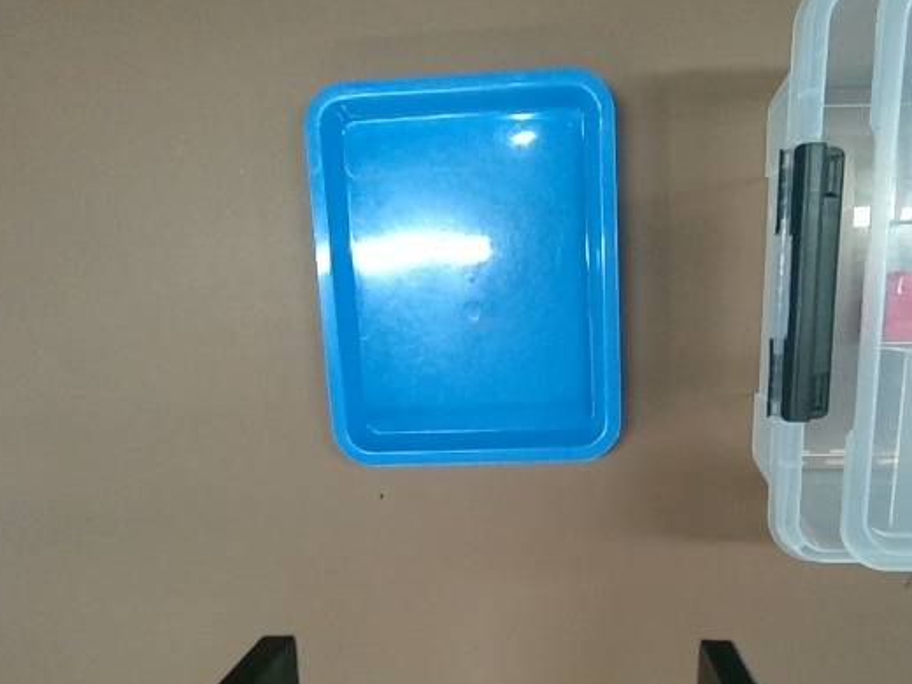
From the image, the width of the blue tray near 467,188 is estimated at 26.1 centimetres.
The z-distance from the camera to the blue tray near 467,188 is 60.3 centimetres.
